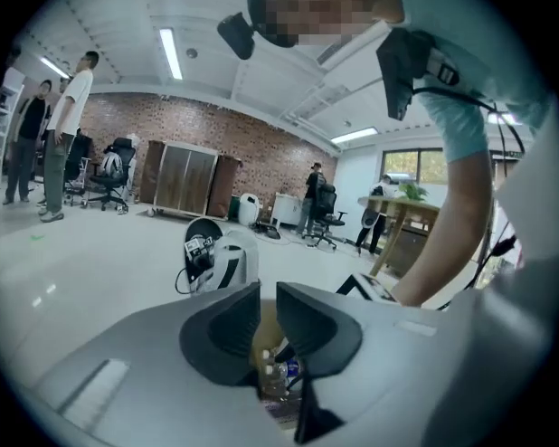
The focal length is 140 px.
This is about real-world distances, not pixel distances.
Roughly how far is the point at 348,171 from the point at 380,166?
0.953m

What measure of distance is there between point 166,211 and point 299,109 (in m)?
3.622

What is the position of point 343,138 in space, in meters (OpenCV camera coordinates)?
(1.562, -2.037, 2.839)

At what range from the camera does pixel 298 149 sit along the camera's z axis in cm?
341.6

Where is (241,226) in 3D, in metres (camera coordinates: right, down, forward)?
(-0.684, 0.060, 2.445)

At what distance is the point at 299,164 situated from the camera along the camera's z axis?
353.9 centimetres

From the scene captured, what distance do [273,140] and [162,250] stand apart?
3.251m

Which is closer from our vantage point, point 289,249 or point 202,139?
point 289,249

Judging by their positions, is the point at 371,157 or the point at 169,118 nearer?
the point at 169,118

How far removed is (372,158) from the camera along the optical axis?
308.3cm

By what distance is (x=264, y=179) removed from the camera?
10.578 ft

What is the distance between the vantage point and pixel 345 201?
149.44 inches

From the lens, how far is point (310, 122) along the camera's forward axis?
2.935 m

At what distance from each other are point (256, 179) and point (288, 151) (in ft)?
3.776

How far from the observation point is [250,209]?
2516 millimetres

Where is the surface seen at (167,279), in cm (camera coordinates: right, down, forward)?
(-68.2, 35.0, 66.9)

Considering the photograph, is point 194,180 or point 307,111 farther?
point 307,111

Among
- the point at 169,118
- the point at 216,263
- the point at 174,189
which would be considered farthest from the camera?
the point at 169,118

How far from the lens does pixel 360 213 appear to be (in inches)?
131.61

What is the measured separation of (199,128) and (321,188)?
2.955 meters

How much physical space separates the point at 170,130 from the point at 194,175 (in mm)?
1828

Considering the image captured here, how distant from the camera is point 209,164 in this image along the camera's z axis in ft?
5.312

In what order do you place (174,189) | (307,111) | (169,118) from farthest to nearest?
1. (307,111)
2. (169,118)
3. (174,189)
